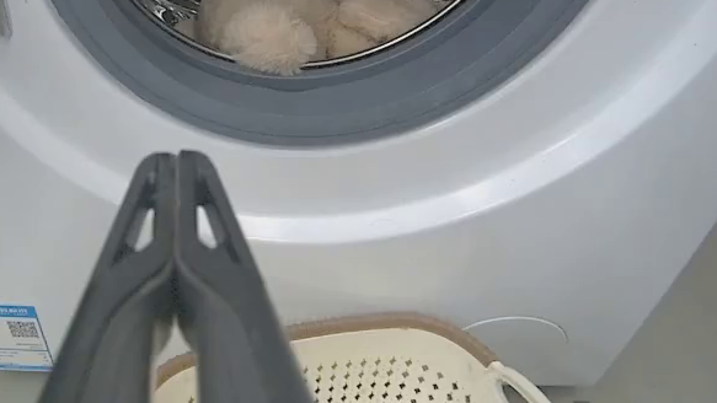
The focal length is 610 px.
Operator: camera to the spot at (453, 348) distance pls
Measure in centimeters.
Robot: 54.8 centimeters
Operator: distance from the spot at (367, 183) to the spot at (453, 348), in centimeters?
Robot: 16.9 centimeters
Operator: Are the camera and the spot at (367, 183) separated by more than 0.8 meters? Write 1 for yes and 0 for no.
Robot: 0
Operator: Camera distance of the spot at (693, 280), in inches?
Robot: 33.1 inches
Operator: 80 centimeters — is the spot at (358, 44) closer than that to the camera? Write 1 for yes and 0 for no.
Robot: 1
